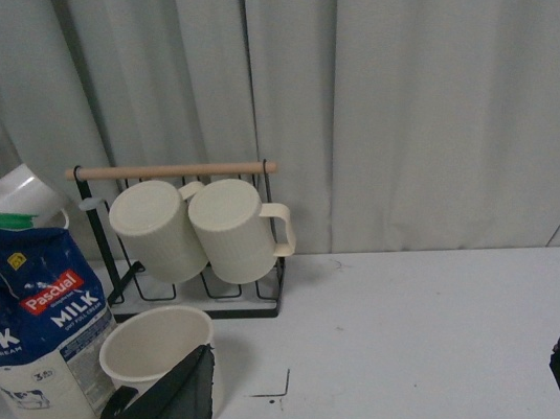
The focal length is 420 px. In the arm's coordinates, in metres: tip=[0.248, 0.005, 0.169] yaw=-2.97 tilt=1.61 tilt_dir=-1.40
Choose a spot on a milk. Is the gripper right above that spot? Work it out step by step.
Milk: at (44, 332)
Spot straight below the gripper: below the image
Error right in the image ≈ -0.230 m
Error up in the image ≈ 0.171 m
Image right, in the arm's axes = (cos(yaw), sin(yaw)) = (cos(-2.97), sin(-2.97)) = (-0.985, -0.171)
Image up, in the arm's axes = (-sin(yaw), cos(yaw)) = (0.171, -0.985)
Move = error right × image right + error up × image up = -0.230 × (-0.985, -0.171) + 0.171 × (0.171, -0.985) = (0.256, -0.129) m
Goal = tip + move = (0.248, 0.005) + (0.256, -0.129) = (0.504, -0.124) m
Length of the move = √(0.256² + (-0.129)²) = 0.287 m
Lined up (within 0.02 m)? 0.287 ≥ 0.02, so no
